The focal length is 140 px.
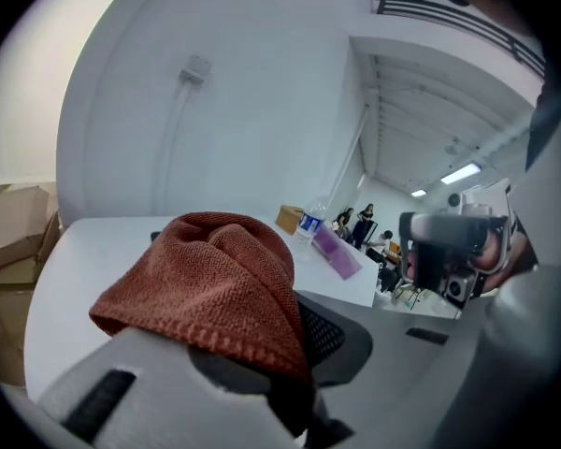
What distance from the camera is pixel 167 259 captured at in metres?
0.07

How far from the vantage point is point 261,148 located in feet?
2.12

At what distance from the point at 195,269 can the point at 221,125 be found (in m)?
0.59

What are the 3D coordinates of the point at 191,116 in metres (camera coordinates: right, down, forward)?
(-0.299, -0.366, 0.355)

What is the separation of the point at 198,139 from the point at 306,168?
0.81m

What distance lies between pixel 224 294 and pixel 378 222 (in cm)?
454.5

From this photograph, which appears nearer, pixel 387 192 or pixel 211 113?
pixel 211 113

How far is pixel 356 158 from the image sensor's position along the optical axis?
2.40m

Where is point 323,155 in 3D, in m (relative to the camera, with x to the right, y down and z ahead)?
(0.382, -0.611, 1.157)

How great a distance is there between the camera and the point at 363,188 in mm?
3648

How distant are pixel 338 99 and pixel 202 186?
1.26 m

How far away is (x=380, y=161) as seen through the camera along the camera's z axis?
297.8 centimetres

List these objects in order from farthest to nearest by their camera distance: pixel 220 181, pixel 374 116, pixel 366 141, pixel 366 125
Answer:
pixel 366 141, pixel 366 125, pixel 374 116, pixel 220 181

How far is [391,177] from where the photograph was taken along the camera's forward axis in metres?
3.42

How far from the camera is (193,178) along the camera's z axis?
18.77 inches

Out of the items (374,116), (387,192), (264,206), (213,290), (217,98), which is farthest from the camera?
(387,192)

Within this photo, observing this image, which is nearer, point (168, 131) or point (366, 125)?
point (168, 131)

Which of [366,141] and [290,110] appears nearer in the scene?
[290,110]

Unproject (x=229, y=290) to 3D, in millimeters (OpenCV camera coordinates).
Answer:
(-24, 32, 62)

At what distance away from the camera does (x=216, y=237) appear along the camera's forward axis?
0.09 m

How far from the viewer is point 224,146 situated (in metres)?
0.51

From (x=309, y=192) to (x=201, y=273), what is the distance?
131.0 centimetres

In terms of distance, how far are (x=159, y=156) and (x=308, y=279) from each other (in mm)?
612
